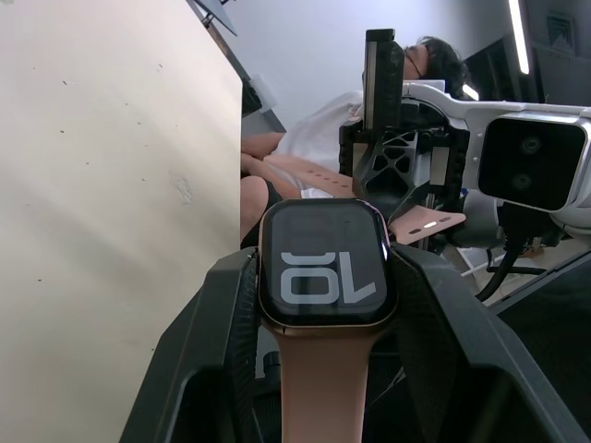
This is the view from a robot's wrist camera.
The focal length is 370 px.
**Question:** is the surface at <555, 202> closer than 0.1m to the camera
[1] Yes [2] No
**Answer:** 2

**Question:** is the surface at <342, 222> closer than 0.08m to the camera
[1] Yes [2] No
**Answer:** 2

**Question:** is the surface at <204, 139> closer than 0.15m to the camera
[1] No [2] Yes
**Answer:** 1

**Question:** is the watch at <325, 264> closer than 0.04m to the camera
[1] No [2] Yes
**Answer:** 1

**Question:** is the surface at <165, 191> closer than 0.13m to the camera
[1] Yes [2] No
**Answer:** 2

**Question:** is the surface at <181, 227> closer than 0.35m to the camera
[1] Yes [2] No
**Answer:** 1

